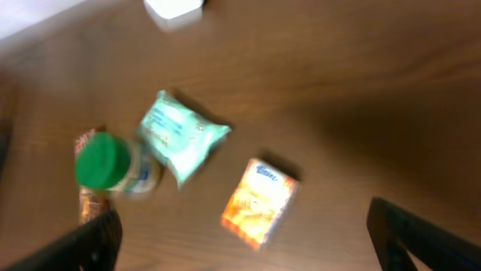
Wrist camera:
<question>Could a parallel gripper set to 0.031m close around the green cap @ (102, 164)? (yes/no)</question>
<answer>no</answer>
